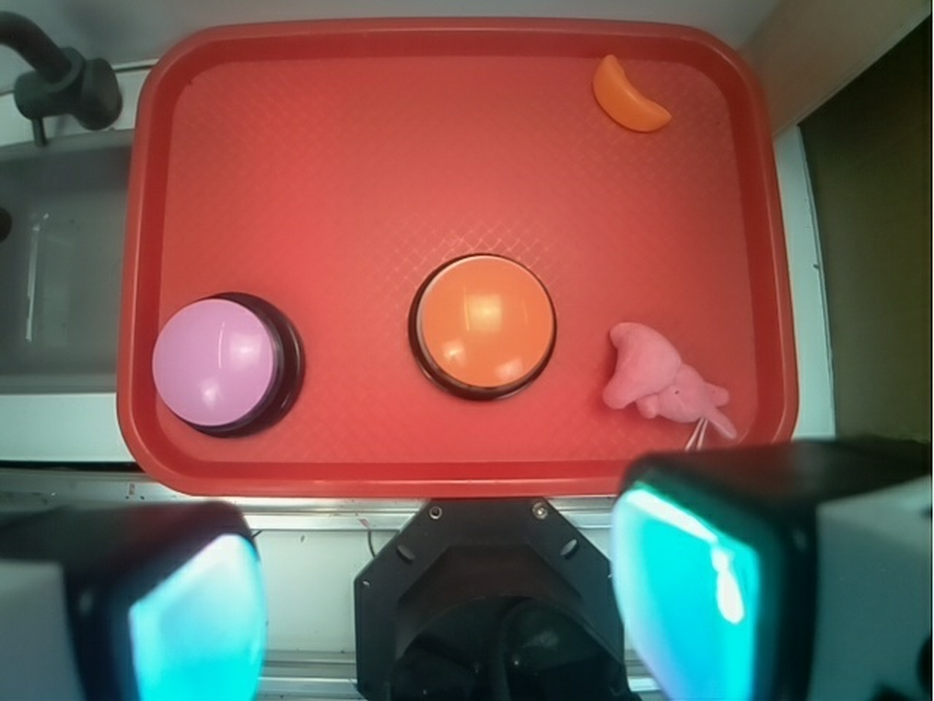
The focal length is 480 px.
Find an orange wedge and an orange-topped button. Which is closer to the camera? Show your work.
Orange wedge: at (631, 95), depth ≈ 30.3 cm
Orange-topped button: at (483, 324), depth ≈ 26.3 cm
Compare the depths: 26.3 < 30.3
Answer: orange-topped button
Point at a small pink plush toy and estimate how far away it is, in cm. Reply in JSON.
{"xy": [661, 378], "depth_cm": 28.1}
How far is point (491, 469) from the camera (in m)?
0.287
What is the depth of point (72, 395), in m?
0.299
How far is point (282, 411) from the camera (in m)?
0.283
